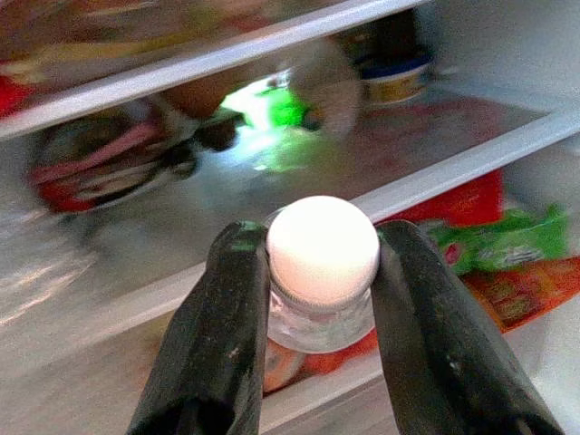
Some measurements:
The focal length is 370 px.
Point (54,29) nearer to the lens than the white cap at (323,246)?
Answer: no
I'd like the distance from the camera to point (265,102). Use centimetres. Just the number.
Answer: 53.4
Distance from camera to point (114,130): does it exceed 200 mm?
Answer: yes
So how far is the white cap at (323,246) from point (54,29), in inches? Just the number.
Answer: 6.0
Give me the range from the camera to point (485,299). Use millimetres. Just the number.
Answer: 434
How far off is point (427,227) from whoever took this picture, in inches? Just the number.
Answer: 16.2
